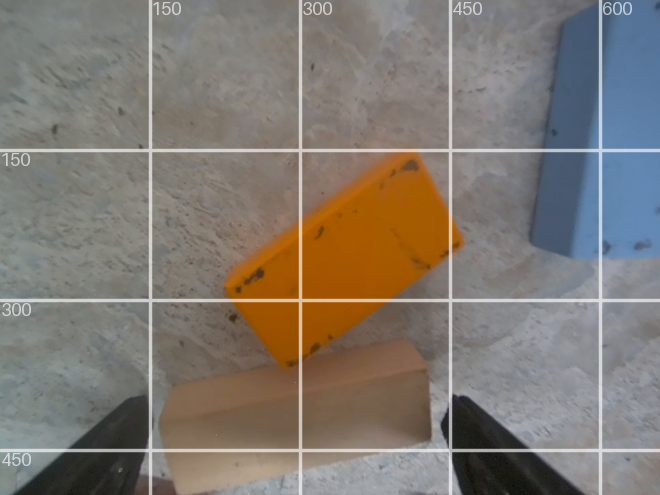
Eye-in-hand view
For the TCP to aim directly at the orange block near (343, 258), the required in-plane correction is 12 mm right and 46 mm up.
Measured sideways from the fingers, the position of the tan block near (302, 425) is 2 mm right.
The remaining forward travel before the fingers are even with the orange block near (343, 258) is 7 mm.
